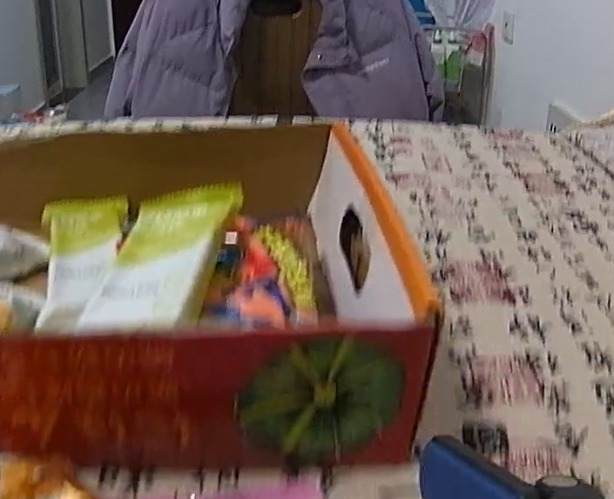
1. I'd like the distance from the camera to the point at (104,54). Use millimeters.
around 4482 millimeters
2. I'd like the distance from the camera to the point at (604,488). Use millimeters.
around 231 millimeters
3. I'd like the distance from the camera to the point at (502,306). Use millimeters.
around 352 millimeters
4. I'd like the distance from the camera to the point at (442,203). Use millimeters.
around 481 millimeters
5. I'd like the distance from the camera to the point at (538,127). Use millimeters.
around 1598 millimeters
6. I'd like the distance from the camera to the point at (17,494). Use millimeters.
around 182 millimeters
